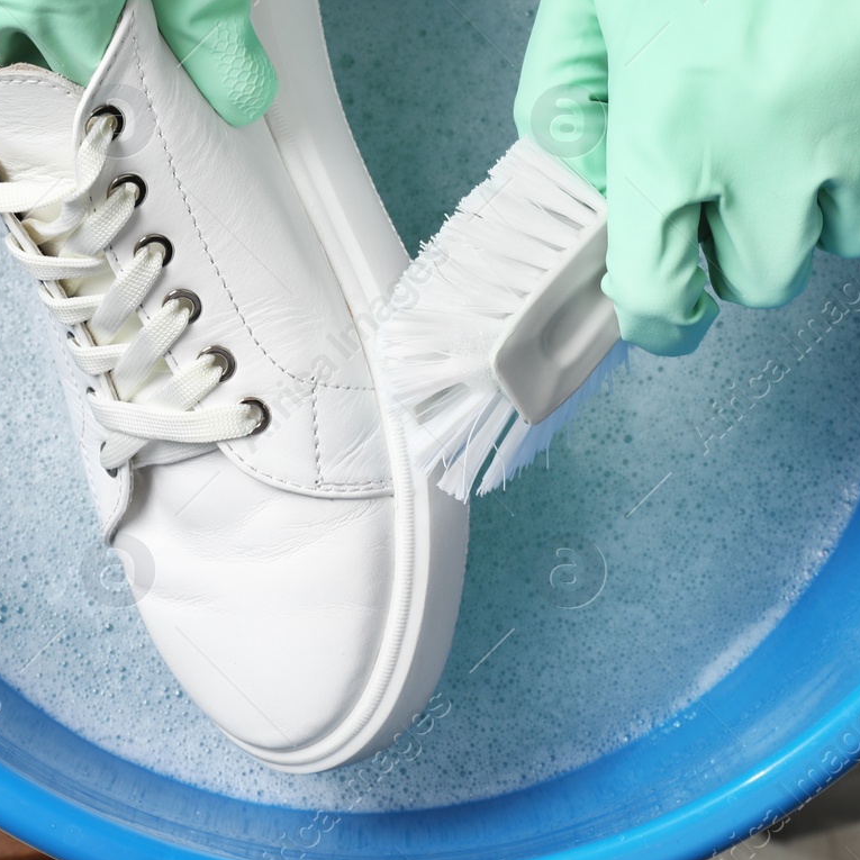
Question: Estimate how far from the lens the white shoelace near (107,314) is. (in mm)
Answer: 510 mm

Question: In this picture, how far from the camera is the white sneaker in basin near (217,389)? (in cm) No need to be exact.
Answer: 51 cm

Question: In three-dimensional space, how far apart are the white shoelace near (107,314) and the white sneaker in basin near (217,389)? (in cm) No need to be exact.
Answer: 4 cm

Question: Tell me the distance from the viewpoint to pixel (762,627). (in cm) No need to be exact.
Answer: 56 cm

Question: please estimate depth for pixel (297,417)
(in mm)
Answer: 505 mm

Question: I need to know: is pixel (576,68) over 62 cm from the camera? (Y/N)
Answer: N

